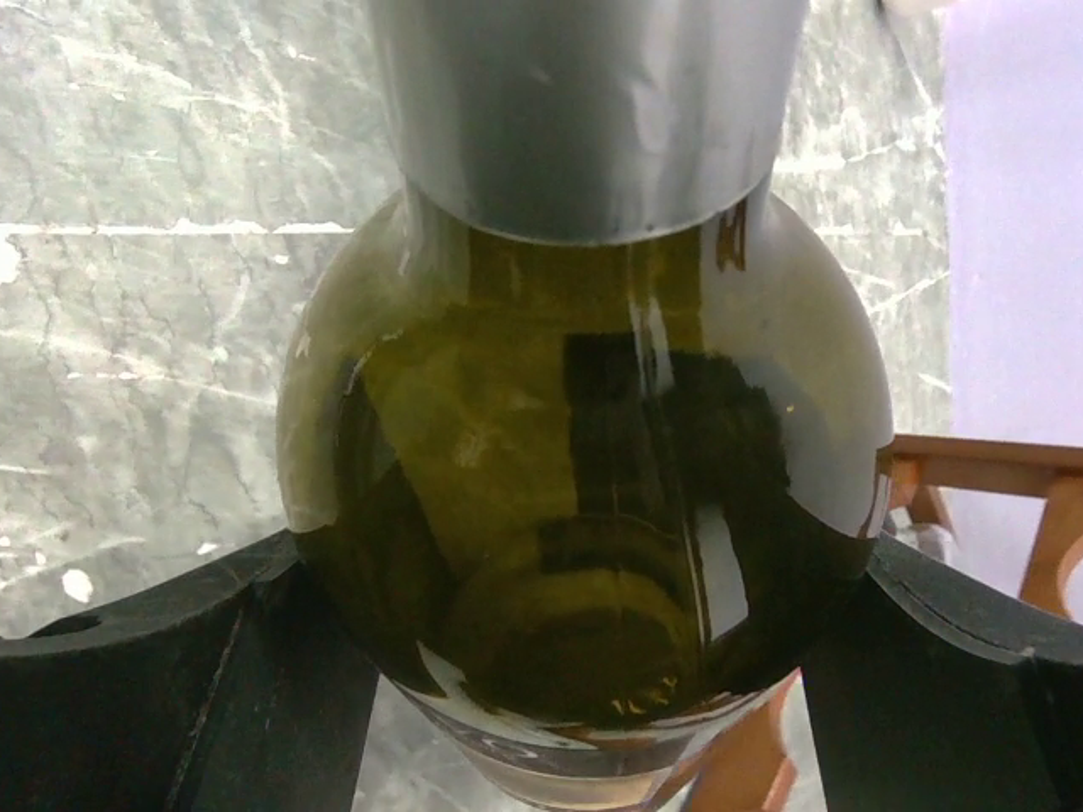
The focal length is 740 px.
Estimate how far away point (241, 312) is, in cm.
20.0
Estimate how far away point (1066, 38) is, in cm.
50.2
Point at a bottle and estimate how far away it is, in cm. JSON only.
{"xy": [582, 410], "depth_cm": 7.3}
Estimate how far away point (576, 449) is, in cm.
7.4
